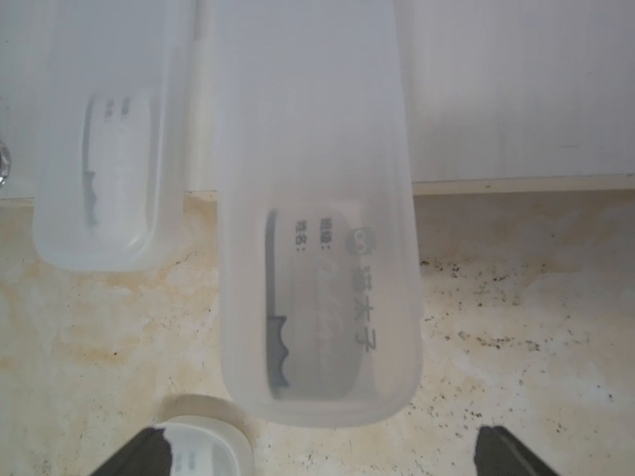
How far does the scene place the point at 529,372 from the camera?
0.165 metres

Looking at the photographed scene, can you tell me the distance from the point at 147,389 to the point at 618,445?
264 millimetres

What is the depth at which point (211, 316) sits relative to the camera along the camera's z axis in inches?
8.83

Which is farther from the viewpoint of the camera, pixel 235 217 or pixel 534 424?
pixel 534 424

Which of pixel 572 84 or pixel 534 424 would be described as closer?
pixel 572 84

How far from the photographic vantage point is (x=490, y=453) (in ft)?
0.278

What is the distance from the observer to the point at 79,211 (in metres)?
0.163

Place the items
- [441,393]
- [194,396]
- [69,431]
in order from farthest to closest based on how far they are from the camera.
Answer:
[69,431] → [194,396] → [441,393]

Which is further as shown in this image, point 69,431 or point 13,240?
point 13,240

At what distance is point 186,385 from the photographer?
224mm

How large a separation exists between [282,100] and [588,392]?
0.603ft

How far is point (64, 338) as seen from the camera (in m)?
0.262

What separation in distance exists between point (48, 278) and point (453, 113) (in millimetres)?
311

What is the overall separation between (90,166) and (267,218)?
0.101 m

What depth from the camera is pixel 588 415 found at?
0.155m

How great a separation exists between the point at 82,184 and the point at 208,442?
0.151 meters

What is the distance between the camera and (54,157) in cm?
17.4

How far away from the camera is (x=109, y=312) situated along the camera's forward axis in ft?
0.824

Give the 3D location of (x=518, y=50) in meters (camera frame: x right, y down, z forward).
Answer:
(0.073, -0.063, 0.122)

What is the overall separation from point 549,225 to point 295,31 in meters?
0.148

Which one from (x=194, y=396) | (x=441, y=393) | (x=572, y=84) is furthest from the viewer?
(x=194, y=396)

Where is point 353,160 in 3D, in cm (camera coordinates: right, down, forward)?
(1.3, -2.5, 11.9)

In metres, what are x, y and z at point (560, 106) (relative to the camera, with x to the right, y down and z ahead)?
(0.084, -0.042, 0.116)
